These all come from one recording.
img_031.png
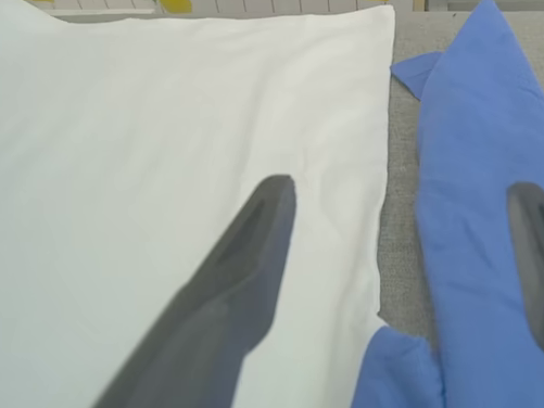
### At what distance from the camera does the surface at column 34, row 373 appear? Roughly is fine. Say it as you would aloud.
two hundred fourteen millimetres

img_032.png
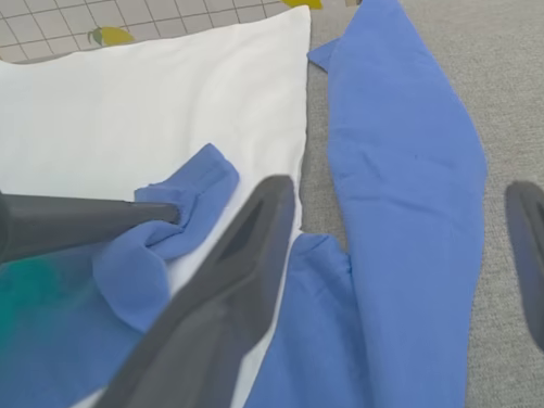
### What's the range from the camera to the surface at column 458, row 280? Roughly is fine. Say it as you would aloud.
two hundred six millimetres

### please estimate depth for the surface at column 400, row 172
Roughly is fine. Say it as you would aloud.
two hundred thirty-seven millimetres

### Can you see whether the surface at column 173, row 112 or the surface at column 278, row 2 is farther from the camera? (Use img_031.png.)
the surface at column 278, row 2

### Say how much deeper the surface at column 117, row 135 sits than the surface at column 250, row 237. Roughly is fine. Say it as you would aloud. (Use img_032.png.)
two hundred sixty-one millimetres

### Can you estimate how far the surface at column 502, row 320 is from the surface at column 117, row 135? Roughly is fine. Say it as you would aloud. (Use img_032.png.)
two hundred fifty-five millimetres

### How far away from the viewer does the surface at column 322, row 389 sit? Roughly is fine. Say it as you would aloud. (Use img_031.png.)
one hundred eighty-seven millimetres

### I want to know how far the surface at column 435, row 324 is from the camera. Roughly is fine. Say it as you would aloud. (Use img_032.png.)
one hundred ninety-two millimetres

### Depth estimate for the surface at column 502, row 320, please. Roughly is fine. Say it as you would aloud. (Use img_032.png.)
one hundred ninety-nine millimetres

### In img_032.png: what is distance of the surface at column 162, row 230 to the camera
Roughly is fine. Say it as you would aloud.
two hundred fifty-nine millimetres

